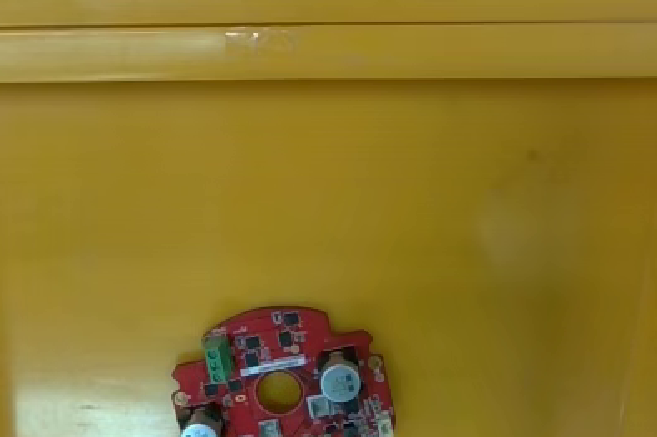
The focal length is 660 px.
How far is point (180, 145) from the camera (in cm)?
25.6
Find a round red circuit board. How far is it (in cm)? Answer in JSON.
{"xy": [281, 404], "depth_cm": 28.0}
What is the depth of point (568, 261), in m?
0.266
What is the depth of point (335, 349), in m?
0.270
